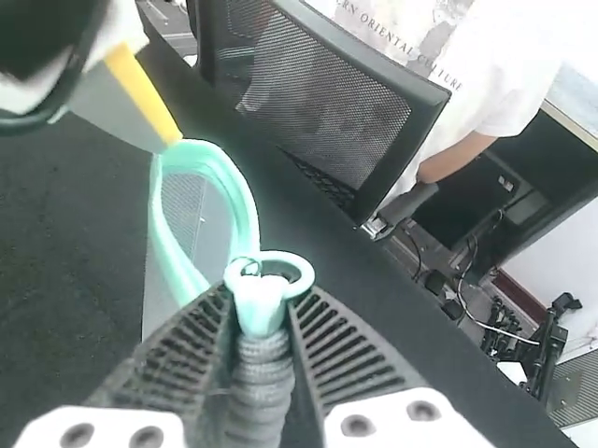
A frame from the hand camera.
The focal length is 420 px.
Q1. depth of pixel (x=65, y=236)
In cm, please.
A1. 38.1 cm.

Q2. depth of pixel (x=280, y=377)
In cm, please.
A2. 11.3 cm.

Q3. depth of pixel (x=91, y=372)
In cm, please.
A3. 31.9 cm.

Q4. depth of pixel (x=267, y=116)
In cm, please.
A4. 73.0 cm.

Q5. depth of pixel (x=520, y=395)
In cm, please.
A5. 46.8 cm.

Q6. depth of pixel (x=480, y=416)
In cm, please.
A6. 42.7 cm.

